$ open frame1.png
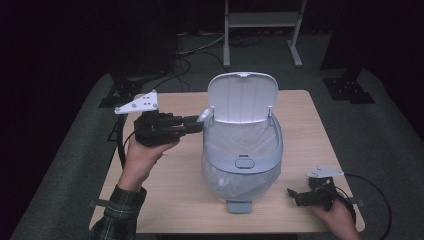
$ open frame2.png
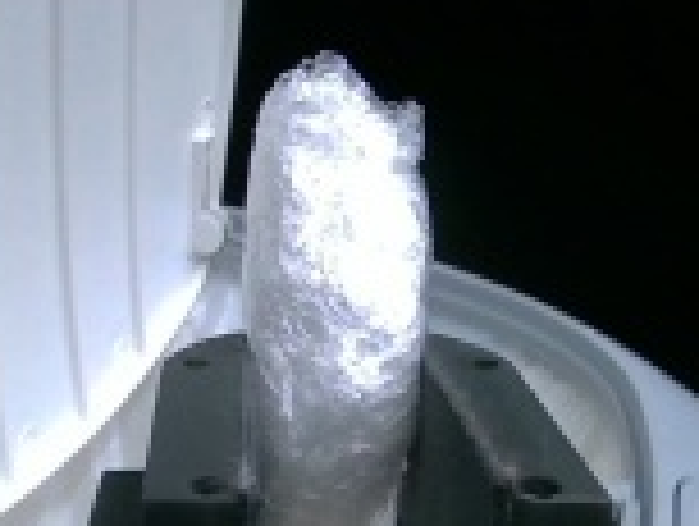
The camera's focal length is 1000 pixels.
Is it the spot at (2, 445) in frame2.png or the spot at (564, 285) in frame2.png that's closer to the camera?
the spot at (2, 445) in frame2.png
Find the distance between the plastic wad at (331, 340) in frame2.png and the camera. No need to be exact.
0.10 meters
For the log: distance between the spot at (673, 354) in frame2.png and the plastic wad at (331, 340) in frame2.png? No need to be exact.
1.34 meters
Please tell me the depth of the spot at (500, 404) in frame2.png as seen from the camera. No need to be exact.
0.09 meters
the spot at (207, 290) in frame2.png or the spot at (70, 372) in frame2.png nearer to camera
the spot at (70, 372) in frame2.png
